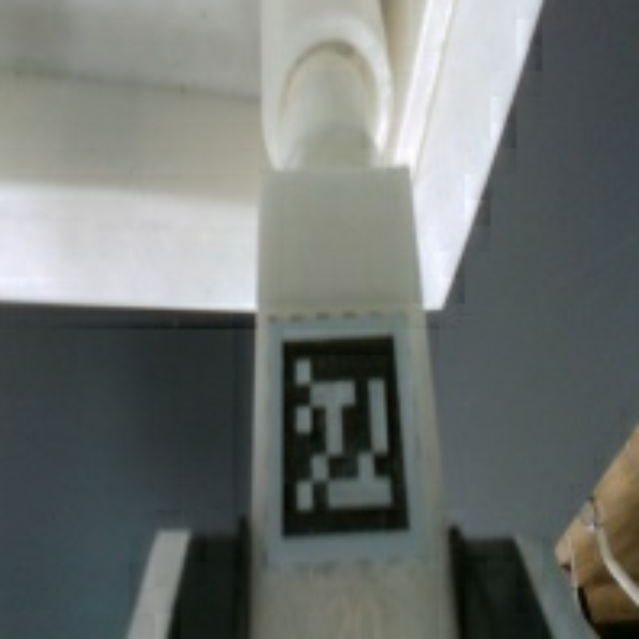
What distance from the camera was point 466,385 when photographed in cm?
24.1

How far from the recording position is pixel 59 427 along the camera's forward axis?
226 mm

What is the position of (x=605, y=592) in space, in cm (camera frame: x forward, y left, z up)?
(223.4, -123.2, -66.2)

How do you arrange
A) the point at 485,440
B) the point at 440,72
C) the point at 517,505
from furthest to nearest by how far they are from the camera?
1. the point at 517,505
2. the point at 485,440
3. the point at 440,72

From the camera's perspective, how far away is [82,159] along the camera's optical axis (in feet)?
0.441

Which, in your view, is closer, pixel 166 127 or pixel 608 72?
pixel 166 127

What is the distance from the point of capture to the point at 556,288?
21.4cm

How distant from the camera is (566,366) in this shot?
0.791ft

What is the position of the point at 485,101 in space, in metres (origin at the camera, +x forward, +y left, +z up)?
(0.129, -0.042, 0.031)

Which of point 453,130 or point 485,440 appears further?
point 485,440

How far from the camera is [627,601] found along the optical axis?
230.7cm

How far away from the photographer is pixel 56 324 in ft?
0.641

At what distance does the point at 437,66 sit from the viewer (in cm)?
12.3

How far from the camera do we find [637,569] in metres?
2.241

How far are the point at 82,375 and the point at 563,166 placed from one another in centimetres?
19.2

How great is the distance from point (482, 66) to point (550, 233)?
0.297ft

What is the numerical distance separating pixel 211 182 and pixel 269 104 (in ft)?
0.104

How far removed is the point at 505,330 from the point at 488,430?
4.8 cm

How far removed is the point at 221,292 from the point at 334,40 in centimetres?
6.1

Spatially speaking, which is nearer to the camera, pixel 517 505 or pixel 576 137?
pixel 576 137

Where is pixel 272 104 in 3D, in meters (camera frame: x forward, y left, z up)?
(0.112, 0.010, 0.027)

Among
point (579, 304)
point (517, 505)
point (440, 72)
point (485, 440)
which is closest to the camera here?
point (440, 72)

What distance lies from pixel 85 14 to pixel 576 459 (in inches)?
10.55
